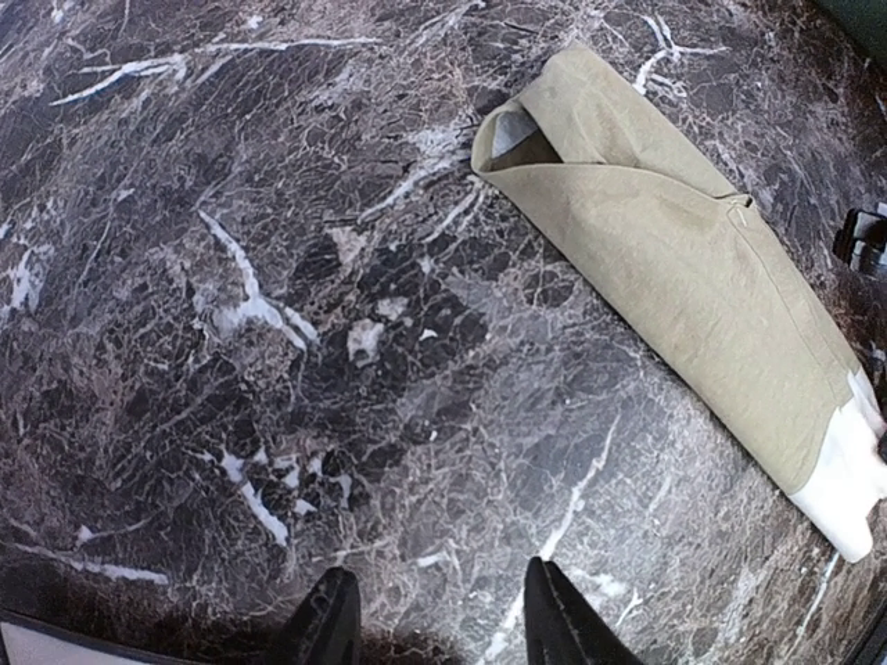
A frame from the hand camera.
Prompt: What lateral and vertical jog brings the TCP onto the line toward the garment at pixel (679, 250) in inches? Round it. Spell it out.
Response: Right: four inches / up: two inches.

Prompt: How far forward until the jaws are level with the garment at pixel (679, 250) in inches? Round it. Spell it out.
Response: Four inches.

